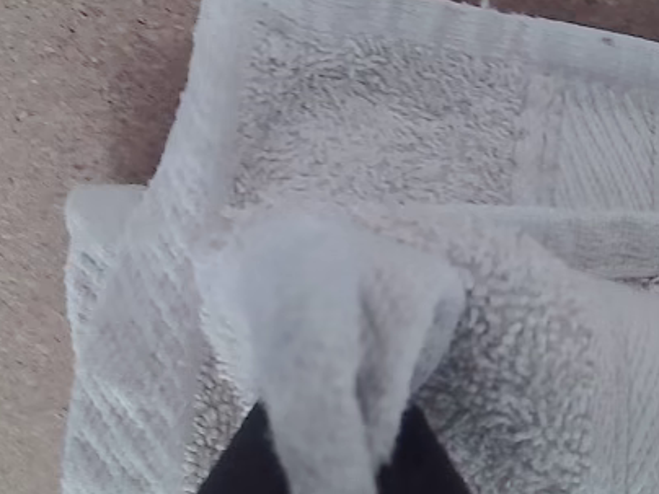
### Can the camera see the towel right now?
Yes.

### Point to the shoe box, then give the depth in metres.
I can't see the shoe box here.

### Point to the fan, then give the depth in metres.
I can't answer that: there isn't a fan in the photo.

